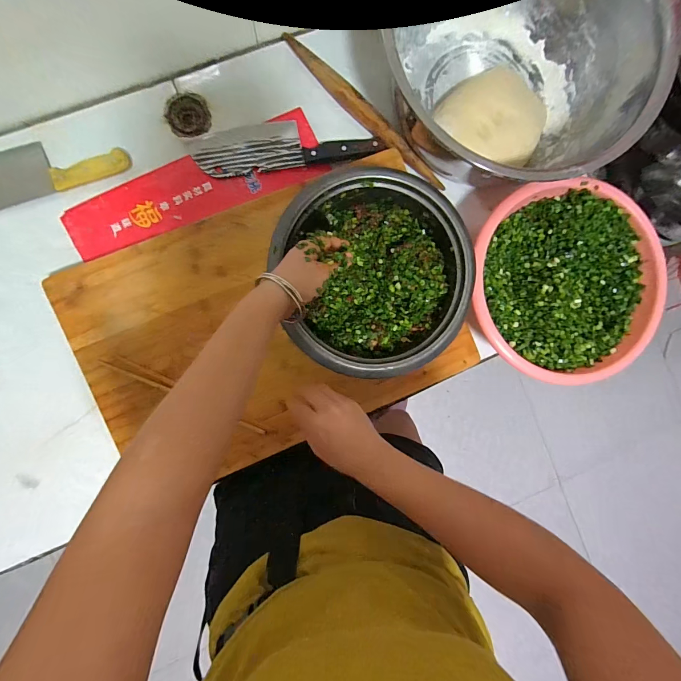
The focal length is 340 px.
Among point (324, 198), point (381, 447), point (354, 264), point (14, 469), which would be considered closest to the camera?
point (381, 447)

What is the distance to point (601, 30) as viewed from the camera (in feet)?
1.735

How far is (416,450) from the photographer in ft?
2.269

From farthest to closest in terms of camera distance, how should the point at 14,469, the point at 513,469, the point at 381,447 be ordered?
the point at 513,469 > the point at 14,469 > the point at 381,447

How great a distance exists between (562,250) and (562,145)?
0.639ft

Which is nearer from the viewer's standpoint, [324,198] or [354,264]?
[324,198]

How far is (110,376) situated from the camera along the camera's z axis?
51.0 cm

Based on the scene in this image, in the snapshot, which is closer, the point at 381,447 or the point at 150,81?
the point at 381,447

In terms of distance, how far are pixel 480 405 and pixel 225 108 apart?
3.961ft

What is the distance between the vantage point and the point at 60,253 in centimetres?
51.8

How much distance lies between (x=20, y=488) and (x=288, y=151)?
679 millimetres

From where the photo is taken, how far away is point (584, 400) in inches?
54.78

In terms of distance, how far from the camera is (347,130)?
580mm

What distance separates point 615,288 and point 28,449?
0.959 metres

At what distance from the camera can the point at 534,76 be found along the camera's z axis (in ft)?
1.957

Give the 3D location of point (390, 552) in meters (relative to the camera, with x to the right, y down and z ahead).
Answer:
(0.054, 0.229, 0.372)

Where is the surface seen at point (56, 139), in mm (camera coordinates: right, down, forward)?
(-424, -300, 514)

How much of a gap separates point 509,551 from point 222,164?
24.33 inches

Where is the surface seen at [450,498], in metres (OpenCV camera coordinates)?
(0.115, 0.164, 0.358)

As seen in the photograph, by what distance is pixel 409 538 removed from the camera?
0.394 meters

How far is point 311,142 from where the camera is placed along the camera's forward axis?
550mm

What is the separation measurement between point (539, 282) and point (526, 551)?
37.9 centimetres

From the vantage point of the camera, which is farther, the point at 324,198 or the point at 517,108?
the point at 517,108
